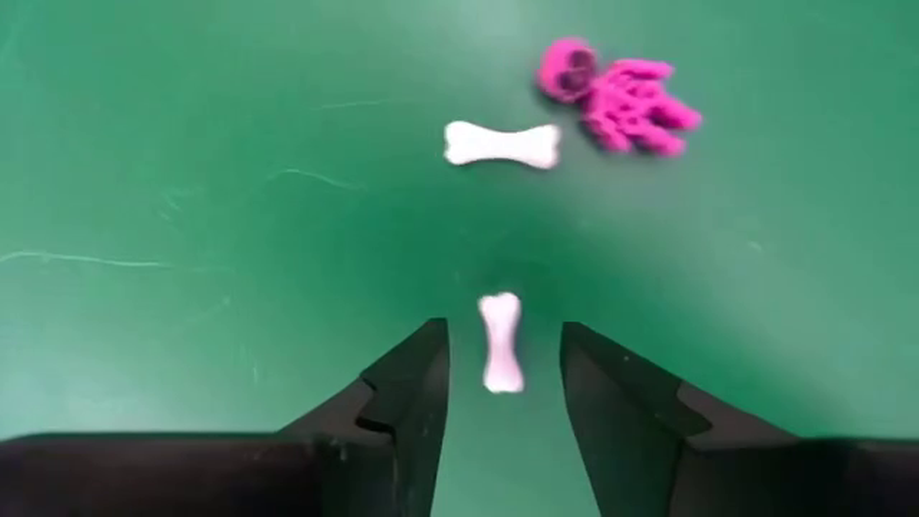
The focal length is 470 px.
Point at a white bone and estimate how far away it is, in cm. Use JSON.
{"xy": [501, 342], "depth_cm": 11.3}
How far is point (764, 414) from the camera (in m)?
0.116
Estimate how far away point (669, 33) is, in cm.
9.8
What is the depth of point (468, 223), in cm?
10.7
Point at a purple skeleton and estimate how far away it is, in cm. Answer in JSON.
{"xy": [618, 98], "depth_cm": 9.6}
